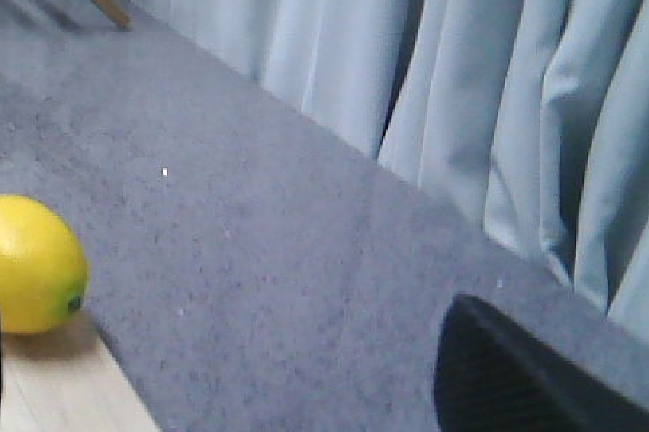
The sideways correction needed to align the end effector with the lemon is 10.1 cm to the left.
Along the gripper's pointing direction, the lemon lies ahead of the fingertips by 20.4 cm.
